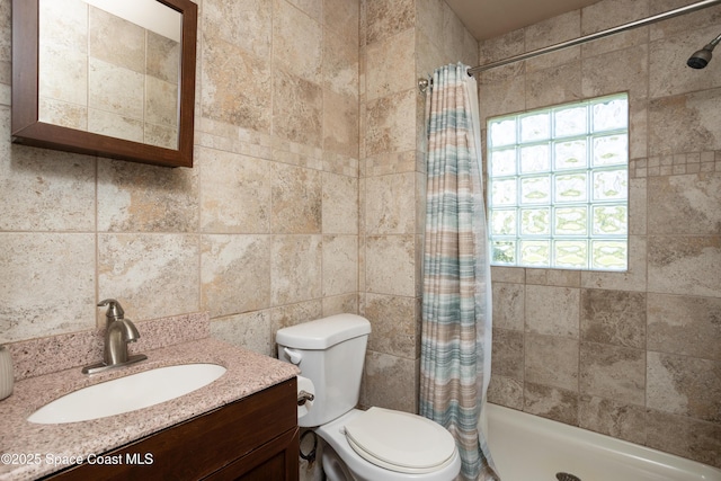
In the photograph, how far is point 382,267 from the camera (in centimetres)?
185

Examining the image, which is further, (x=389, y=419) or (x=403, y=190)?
(x=403, y=190)

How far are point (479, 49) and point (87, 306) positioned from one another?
254cm

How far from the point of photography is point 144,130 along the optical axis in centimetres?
106

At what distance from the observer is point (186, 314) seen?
120cm

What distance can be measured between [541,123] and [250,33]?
1703 millimetres

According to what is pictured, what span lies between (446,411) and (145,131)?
5.55ft

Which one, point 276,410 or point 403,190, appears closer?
point 276,410

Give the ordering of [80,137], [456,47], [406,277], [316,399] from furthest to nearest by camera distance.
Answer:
[456,47], [406,277], [316,399], [80,137]

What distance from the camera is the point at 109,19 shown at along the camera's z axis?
1006 millimetres

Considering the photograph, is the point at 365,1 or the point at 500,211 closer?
the point at 365,1

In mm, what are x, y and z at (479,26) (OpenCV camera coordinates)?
(732, -1318, 2168)

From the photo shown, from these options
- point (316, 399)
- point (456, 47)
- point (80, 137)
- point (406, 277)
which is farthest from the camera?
point (456, 47)

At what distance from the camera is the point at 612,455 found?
68.7 inches

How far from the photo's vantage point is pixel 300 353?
1.38 metres

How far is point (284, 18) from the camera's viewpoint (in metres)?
1.54

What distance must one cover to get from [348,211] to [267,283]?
62cm

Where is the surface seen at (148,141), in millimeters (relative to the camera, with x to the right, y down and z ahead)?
(-640, -299, 1061)

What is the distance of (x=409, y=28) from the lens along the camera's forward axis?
174 cm

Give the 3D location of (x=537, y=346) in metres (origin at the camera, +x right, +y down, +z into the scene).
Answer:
(1.04, 0.62, 2.06)

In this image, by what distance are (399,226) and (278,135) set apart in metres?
0.72

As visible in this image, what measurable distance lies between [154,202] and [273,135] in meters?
0.57

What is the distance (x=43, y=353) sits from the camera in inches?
36.1
